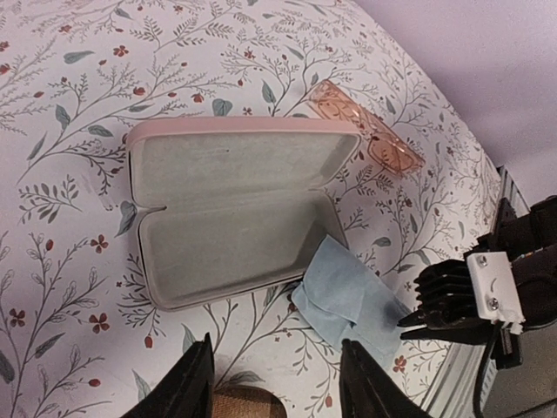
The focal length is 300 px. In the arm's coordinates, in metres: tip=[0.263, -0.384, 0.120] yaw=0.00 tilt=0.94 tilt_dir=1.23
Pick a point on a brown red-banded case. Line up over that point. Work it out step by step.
Brown red-banded case: at (248, 406)
Spot straight below the gripper: (208, 340)
Error right in the picture ≈ 0.018 m
Error up in the picture ≈ -0.040 m
Picture right, in the arm's axes = (cos(yaw), sin(yaw)) = (cos(0.00), sin(0.00)) = (1.000, 0.000)
Picture up, in the arm's axes = (-sin(yaw), cos(yaw)) = (0.000, 1.000)
Move = error right × picture right + error up × picture up = 0.018 × (1.000, 0.000) + (-0.040) × (0.000, 1.000) = (0.018, -0.040) m
Target = tip + move = (0.263, -0.384) + (0.018, -0.040) = (0.281, -0.424) m
Length of the move = √(0.018² + (-0.040)²) = 0.044 m
Lined up before moving (within 0.02 m)? 0.044 ≥ 0.02, so no
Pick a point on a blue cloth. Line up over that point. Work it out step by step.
Blue cloth: at (344, 300)
Spot straight below the gripper: (208, 340)
Error right in the picture ≈ 0.106 m
Error up in the picture ≈ 0.032 m
Picture right, in the arm's axes = (cos(yaw), sin(yaw)) = (cos(0.00), sin(0.00)) = (1.000, 0.000)
Picture up, in the arm's axes = (-sin(yaw), cos(yaw)) = (0.000, 1.000)
Move = error right × picture right + error up × picture up = 0.106 × (1.000, 0.000) + 0.032 × (0.000, 1.000) = (0.106, 0.032) m
Target = tip + move = (0.263, -0.384) + (0.106, 0.032) = (0.369, -0.352) m
Length of the move = √(0.106² + 0.032²) = 0.111 m
Lined up before moving (within 0.02 m)? 0.111 ≥ 0.02, so no
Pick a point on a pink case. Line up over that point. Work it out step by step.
Pink case: at (226, 209)
Spot straight below the gripper: (208, 340)
Error right in the picture ≈ 0.007 m
Error up in the picture ≈ 0.098 m
Picture right, in the arm's axes = (cos(yaw), sin(yaw)) = (cos(0.00), sin(0.00)) = (1.000, 0.000)
Picture up, in the arm's axes = (-sin(yaw), cos(yaw)) = (0.000, 1.000)
Move = error right × picture right + error up × picture up = 0.007 × (1.000, 0.000) + 0.098 × (0.000, 1.000) = (0.007, 0.098) m
Target = tip + move = (0.263, -0.384) + (0.007, 0.098) = (0.270, -0.286) m
Length of the move = √(0.007² + 0.098²) = 0.098 m
Lined up before moving (within 0.02 m)? 0.098 ≥ 0.02, so no
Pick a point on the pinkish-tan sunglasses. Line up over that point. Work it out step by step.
Pinkish-tan sunglasses: at (372, 131)
Spot straight below the gripper: (208, 340)
Error right in the picture ≈ 0.146 m
Error up in the picture ≈ 0.200 m
Picture right, in the arm's axes = (cos(yaw), sin(yaw)) = (cos(0.00), sin(0.00)) = (1.000, 0.000)
Picture up, in the arm's axes = (-sin(yaw), cos(yaw)) = (0.000, 1.000)
Move = error right × picture right + error up × picture up = 0.146 × (1.000, 0.000) + 0.200 × (0.000, 1.000) = (0.146, 0.200) m
Target = tip + move = (0.263, -0.384) + (0.146, 0.200) = (0.409, -0.184) m
Length of the move = √(0.146² + 0.200²) = 0.248 m
Lined up before moving (within 0.02 m)? 0.248 ≥ 0.02, so no
